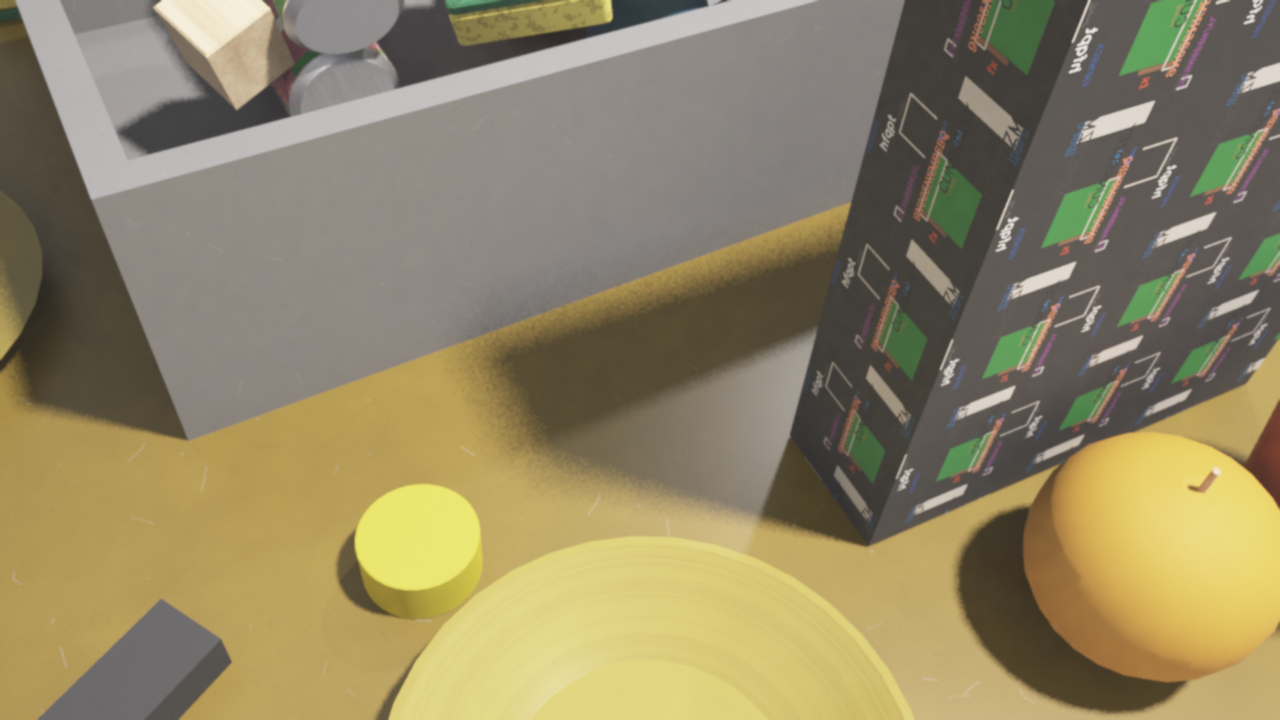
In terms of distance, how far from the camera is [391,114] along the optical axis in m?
0.371

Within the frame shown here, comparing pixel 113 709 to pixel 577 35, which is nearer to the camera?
pixel 113 709

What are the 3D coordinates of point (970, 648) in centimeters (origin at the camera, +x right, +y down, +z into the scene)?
(11.4, 10.0, 38.8)

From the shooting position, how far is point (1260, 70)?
0.977 feet

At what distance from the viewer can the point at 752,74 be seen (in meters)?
0.443

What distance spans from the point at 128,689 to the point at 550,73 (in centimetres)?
24.2

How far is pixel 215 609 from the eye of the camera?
1.248ft

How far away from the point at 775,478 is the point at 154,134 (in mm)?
341

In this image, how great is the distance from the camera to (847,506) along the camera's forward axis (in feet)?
1.369

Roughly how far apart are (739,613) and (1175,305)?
0.598ft

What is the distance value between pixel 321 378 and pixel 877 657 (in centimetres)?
23.3

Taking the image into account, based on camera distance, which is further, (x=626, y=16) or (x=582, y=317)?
(x=626, y=16)

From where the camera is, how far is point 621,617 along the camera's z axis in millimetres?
376

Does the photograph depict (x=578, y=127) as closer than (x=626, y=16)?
Yes

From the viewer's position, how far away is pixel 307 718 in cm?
35.8

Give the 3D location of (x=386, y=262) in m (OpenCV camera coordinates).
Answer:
(-0.094, -0.036, 0.413)

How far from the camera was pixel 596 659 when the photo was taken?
37.1 centimetres
